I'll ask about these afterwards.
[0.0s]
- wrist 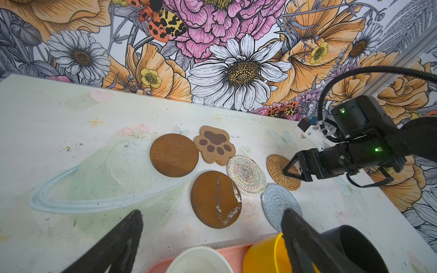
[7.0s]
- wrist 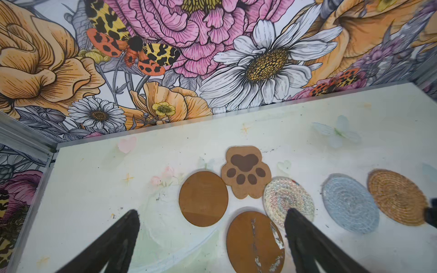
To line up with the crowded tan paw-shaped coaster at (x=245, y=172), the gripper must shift right.
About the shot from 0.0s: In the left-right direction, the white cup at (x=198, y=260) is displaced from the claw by 1.5 centimeters left.
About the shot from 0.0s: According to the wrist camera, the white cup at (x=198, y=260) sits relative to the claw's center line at 12.3 centimeters down.
